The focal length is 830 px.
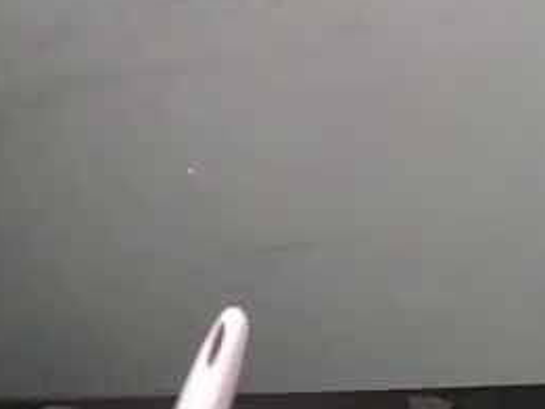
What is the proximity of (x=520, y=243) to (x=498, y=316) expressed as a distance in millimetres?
77

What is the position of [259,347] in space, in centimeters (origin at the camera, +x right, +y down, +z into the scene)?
(-1.5, 14.4, 85.6)

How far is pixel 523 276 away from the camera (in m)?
0.744

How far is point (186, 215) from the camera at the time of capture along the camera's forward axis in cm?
81.4

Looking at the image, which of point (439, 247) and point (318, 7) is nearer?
point (318, 7)

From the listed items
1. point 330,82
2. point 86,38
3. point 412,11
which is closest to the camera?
point 412,11

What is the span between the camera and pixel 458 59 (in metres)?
0.676

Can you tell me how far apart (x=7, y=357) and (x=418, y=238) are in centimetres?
51.9

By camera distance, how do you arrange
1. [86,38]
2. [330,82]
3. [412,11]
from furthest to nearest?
[86,38] → [330,82] → [412,11]

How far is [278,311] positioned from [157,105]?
237mm

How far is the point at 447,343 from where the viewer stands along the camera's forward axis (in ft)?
2.608

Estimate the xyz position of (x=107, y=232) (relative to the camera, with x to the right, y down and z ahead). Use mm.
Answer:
(-172, 29, 850)

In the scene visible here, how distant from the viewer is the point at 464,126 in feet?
2.295

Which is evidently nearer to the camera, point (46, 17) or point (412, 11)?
point (412, 11)

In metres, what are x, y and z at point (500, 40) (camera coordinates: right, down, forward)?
(0.179, -0.131, 0.661)

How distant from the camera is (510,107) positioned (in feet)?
2.239

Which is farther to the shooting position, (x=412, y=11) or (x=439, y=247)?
(x=439, y=247)

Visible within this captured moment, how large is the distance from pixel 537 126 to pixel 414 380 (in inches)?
11.00

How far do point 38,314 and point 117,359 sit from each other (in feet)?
0.344

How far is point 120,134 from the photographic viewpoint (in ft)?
2.605

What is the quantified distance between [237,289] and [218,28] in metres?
0.266

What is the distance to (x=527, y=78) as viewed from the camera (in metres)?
0.669

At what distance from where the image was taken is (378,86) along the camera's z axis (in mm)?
703
